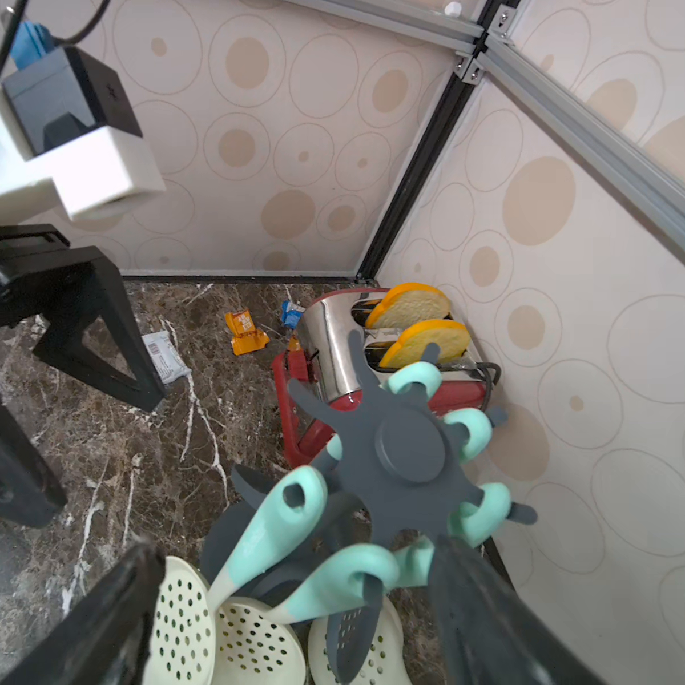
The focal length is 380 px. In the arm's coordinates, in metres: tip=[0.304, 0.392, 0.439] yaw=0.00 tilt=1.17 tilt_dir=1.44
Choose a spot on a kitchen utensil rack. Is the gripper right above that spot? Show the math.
Kitchen utensil rack: pixel (410, 454)
Going straight down, the gripper lands at: (198, 641)
Error right in the picture ≈ 0.050 m
Error up in the picture ≈ 0.040 m
Picture right, in the arm's axes = (cos(yaw), sin(yaw)) = (cos(0.00), sin(0.00)) = (1.000, 0.000)
Picture up, in the arm's axes = (-sin(yaw), cos(yaw)) = (0.000, 1.000)
Move = error right * picture right + error up * picture up = 0.050 * (1.000, 0.000) + 0.040 * (0.000, 1.000) = (0.050, 0.040) m
Goal = tip + move = (0.304, 0.392) + (0.050, 0.040) = (0.354, 0.432) m
Distance to move = sqrt(0.050^2 + 0.040^2) = 0.064 m
Lined up (within 0.02 m)? 0.064 >= 0.02, so no
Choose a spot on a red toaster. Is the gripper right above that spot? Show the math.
Red toaster: pixel (327, 350)
Going straight down, the gripper lands at: (198, 641)
Error right in the picture ≈ 0.107 m
Error up in the picture ≈ 0.268 m
Picture right, in the arm's axes = (cos(yaw), sin(yaw)) = (cos(0.00), sin(0.00)) = (1.000, 0.000)
Picture up, in the arm's axes = (-sin(yaw), cos(yaw)) = (0.000, 1.000)
Move = error right * picture right + error up * picture up = 0.107 * (1.000, 0.000) + 0.268 * (0.000, 1.000) = (0.107, 0.268) m
Goal = tip + move = (0.304, 0.392) + (0.107, 0.268) = (0.411, 0.660) m
Distance to move = sqrt(0.107^2 + 0.268^2) = 0.289 m
Lined up (within 0.02 m)? 0.289 >= 0.02, so no
